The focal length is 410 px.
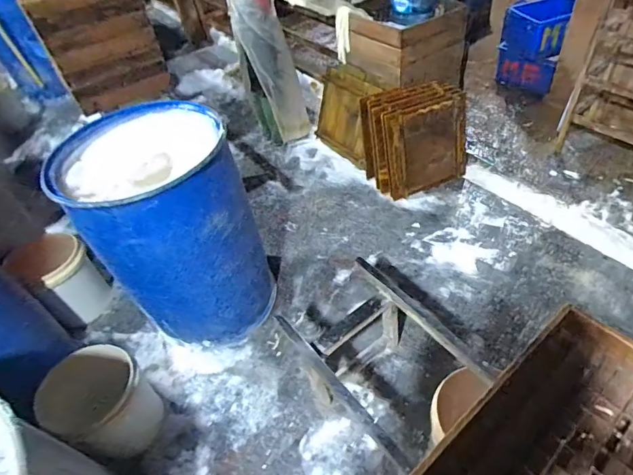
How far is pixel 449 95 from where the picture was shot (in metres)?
2.19

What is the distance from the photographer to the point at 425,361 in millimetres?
1731

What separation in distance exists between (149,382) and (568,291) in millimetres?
1901

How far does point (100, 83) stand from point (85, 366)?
1478 millimetres

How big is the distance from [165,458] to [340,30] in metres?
2.33

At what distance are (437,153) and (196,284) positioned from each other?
4.910ft

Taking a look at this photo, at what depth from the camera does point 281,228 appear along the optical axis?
231.4 cm

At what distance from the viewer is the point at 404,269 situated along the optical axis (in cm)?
201.9

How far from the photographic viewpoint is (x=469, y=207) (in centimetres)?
228.2

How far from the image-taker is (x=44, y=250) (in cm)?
178.9

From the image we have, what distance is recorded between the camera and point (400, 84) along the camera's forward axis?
2321mm

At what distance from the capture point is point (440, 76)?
2.41 m

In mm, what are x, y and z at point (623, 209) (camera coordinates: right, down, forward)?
(1695, -156, 2120)

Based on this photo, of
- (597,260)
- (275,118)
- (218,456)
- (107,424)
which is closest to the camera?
(107,424)

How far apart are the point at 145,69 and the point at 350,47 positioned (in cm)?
118.1

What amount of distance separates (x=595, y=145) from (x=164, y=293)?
2.52 metres

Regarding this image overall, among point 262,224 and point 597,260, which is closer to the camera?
point 597,260

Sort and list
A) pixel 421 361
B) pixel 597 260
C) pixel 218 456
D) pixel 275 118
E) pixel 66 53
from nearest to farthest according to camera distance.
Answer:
pixel 218 456
pixel 421 361
pixel 597 260
pixel 66 53
pixel 275 118

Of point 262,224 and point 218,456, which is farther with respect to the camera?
point 262,224

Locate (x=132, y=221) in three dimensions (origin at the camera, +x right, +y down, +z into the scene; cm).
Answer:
(-55.7, -4.9, 131.4)

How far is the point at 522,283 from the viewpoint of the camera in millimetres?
1894

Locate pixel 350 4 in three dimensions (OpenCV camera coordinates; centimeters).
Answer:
(20.7, -138.6, 243.7)

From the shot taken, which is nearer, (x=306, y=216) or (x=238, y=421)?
(x=238, y=421)
